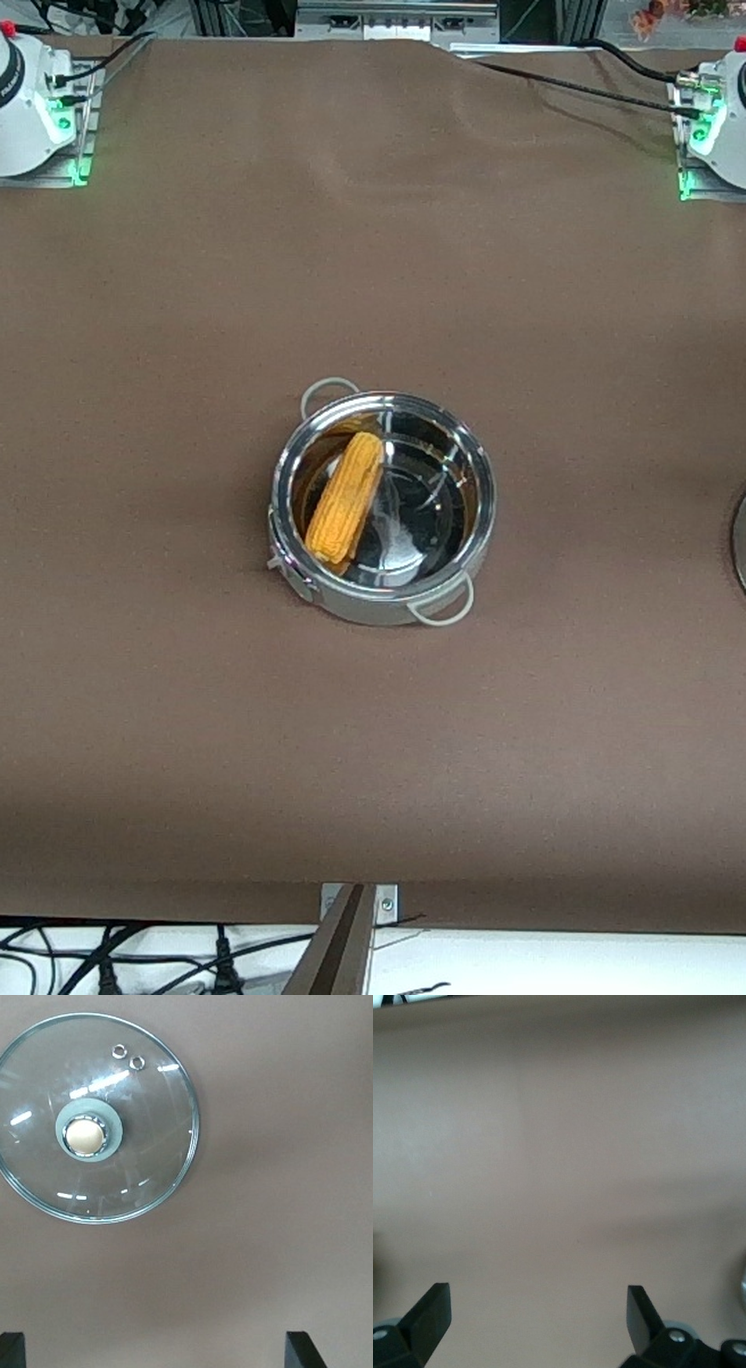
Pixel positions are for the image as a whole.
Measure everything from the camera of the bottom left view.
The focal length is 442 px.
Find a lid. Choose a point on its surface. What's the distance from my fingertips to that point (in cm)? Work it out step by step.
Where the fingertips would meet: pixel (156, 1341), depth ≈ 16.4 cm
Lid: pixel (89, 1133), depth ≈ 43.8 cm
Forward = object depth − fingertip depth = 43.8 − 16.4 = 27.4 cm
Right of the fingertips ≈ -8.4 cm
Down from the fingertips ≈ -10.4 cm
Total distance = √(forward² + right² + down²) = √(27.4² + (-8.4)² + (-10.4)²) = 30.5 cm
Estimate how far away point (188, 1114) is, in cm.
49.6
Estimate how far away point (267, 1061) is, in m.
0.484
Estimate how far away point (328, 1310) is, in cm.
59.9
